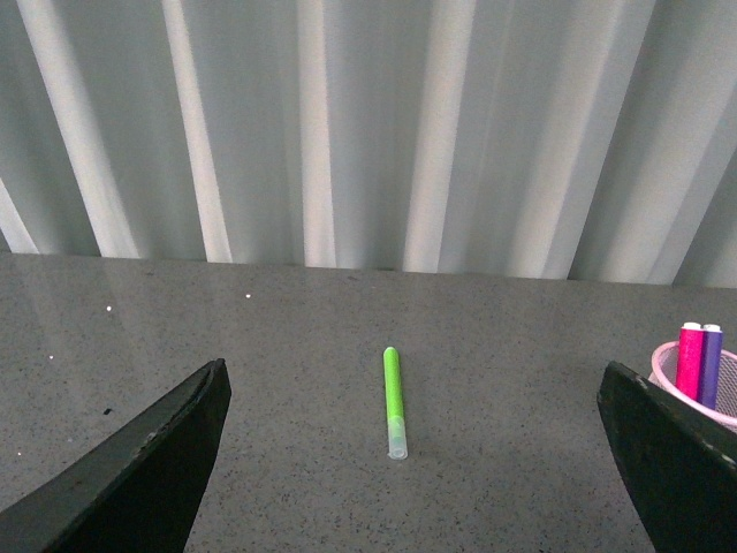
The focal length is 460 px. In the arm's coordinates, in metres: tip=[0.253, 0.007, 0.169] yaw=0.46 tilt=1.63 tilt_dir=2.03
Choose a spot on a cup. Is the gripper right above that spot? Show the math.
Cup: pixel (727, 392)
Spot straight below the gripper: below the picture
Offset right in the picture: about 0.314 m
Offset up in the picture: about 0.234 m
Picture right, in the arm's axes = (cos(yaw), sin(yaw)) = (cos(0.46), sin(0.46)) = (0.896, 0.444)
Picture up, in the arm's axes = (-sin(yaw), cos(yaw)) = (-0.444, 0.896)
Move = offset right * picture right + offset up * picture up = 0.314 * (0.896, 0.444) + 0.234 * (-0.444, 0.896) = (0.177, 0.349) m
New position = tip + move = (0.253, 0.007) + (0.177, 0.349) = (0.430, 0.356) m
Distance to move = sqrt(0.177^2 + 0.349^2) = 0.391 m
Lined up (within 0.02 m)? 0.391 >= 0.02, so no
